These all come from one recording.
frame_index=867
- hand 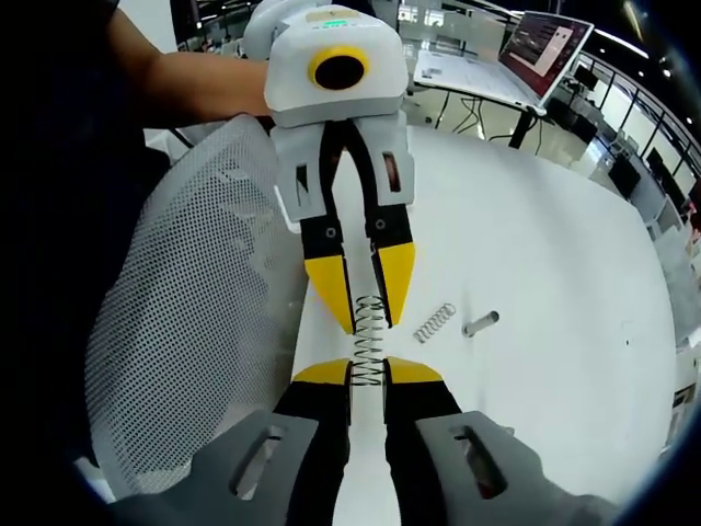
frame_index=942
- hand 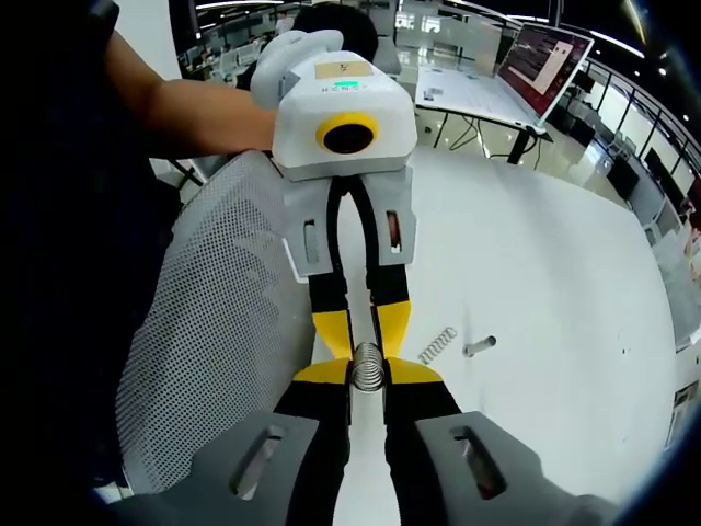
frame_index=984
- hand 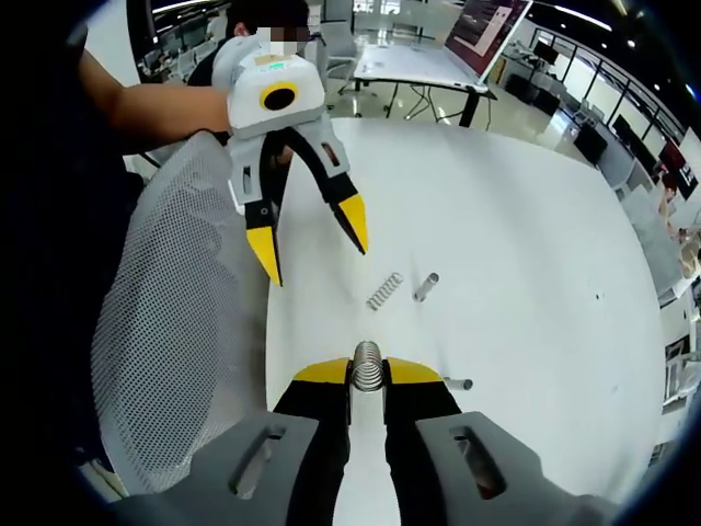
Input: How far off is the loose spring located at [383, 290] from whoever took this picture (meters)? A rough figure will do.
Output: 0.28 m
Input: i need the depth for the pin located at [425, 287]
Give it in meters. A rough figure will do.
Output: 0.24 m
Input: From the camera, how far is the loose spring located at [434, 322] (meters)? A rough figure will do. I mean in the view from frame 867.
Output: 0.24 m
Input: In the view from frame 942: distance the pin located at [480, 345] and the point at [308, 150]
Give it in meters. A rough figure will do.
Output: 0.23 m
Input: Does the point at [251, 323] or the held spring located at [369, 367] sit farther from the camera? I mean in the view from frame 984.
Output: the point at [251, 323]
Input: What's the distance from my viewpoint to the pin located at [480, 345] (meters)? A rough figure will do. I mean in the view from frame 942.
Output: 0.21 m
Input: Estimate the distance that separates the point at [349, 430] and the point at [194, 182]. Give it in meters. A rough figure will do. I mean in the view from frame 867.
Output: 0.27 m
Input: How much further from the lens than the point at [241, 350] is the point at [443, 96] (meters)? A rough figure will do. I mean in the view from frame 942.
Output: 0.14 m
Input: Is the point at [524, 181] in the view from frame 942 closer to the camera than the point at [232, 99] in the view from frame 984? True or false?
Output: false
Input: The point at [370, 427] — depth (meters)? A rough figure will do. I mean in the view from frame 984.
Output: 0.20 m
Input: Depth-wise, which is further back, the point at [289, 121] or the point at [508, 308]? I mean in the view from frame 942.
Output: the point at [508, 308]
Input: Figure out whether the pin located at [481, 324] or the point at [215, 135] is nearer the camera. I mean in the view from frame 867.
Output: the point at [215, 135]
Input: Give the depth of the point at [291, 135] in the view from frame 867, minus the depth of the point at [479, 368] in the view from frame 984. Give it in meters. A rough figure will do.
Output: -0.11 m
